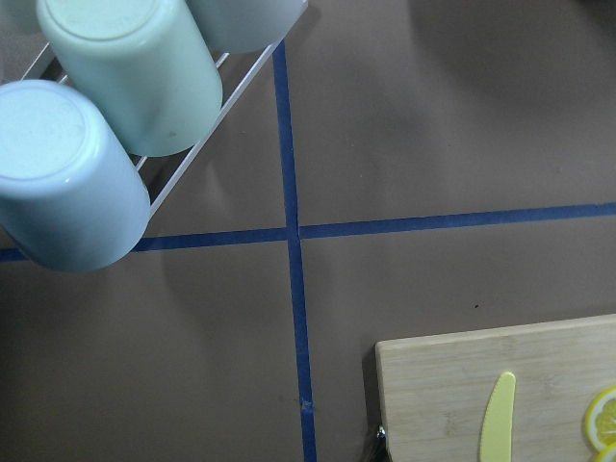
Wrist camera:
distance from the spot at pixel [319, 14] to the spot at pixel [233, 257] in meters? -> 0.188
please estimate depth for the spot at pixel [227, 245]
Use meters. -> 0.330
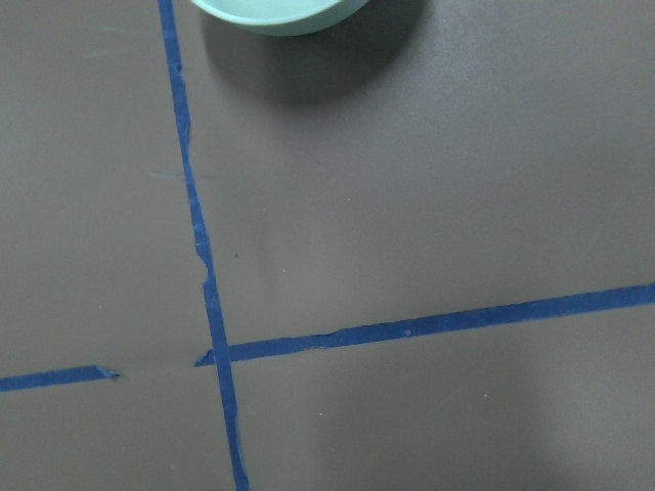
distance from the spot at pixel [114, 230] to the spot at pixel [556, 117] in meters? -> 0.268
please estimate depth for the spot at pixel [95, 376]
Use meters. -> 0.309
